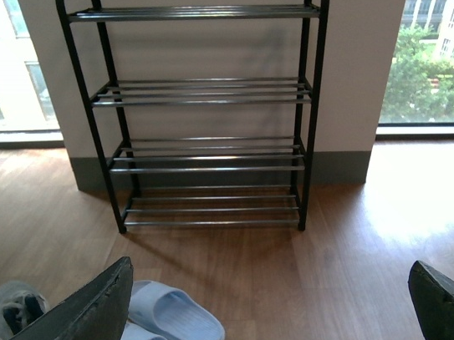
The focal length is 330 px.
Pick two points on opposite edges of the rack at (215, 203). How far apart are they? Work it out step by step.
True size ≈ 48.0 cm
Edges: (85, 111), (318, 111)
Size in pixels = 318 - 85 = 233 px
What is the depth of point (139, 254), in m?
0.818
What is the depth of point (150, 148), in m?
1.005
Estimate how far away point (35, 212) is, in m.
0.966
